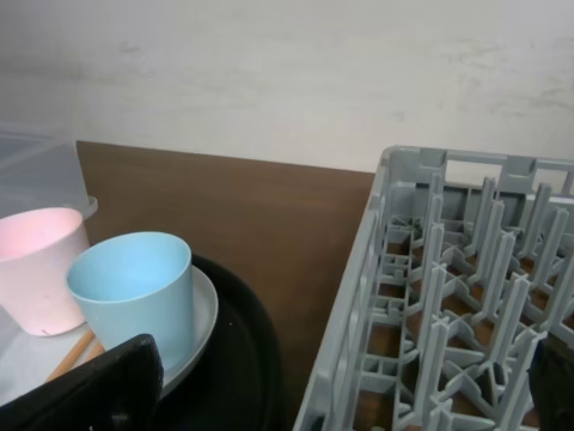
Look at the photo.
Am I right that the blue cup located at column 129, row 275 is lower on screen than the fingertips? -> No.
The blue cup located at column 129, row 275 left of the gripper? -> yes
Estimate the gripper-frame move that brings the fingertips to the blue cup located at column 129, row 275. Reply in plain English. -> Move the gripper 0.161 m left, 0.090 m down and 0.171 m forward.
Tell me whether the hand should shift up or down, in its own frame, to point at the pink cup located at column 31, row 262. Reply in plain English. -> Move down.
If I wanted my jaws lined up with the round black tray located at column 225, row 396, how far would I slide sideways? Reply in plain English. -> Something like 0.083 m left.
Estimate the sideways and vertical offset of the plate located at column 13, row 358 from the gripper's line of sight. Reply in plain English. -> Translate 0.252 m left and 0.150 m down.
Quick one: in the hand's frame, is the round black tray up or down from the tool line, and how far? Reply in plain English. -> I'd say 0.156 m down.
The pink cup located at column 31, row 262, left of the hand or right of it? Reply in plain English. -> left
